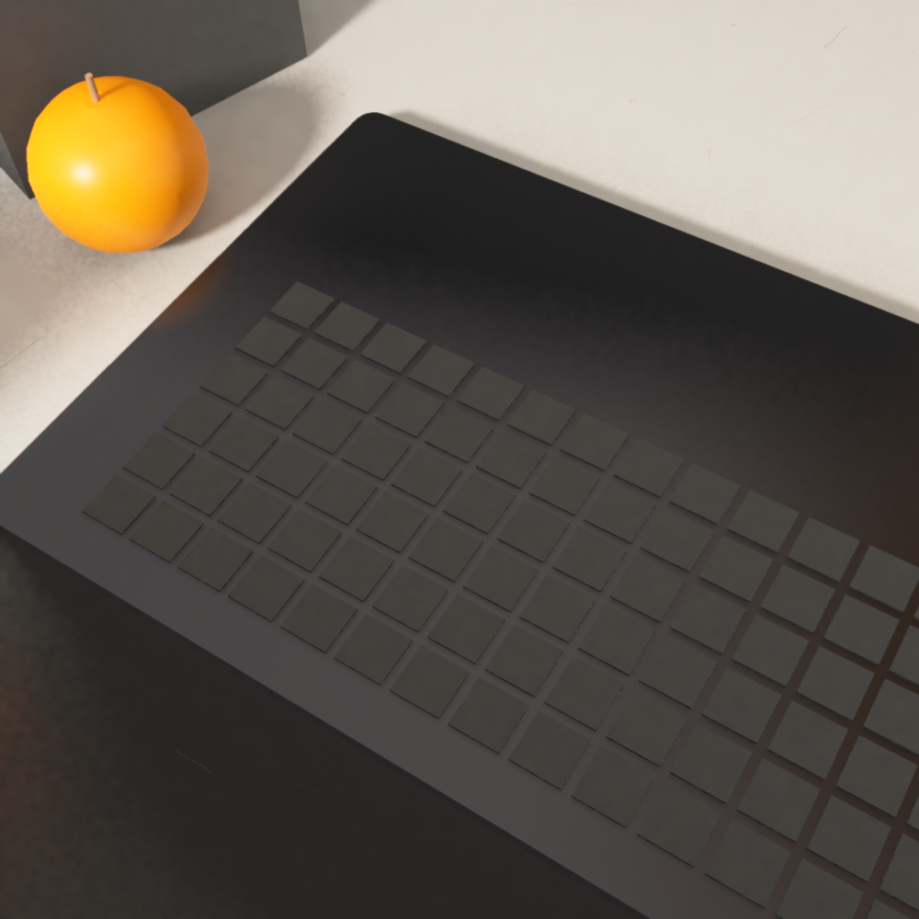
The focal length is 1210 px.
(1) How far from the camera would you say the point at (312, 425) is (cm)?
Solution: Around 38.5 cm.
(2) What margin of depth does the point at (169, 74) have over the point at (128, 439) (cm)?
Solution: Around 8.8 cm.
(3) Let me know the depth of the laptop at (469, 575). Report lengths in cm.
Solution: Around 35.3 cm.
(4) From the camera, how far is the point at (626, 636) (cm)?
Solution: Around 33.9 cm.
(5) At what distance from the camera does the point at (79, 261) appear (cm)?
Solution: Around 44.9 cm.
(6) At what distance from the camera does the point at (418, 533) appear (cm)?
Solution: Around 36.2 cm.
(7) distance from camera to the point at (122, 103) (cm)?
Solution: Around 41.2 cm.
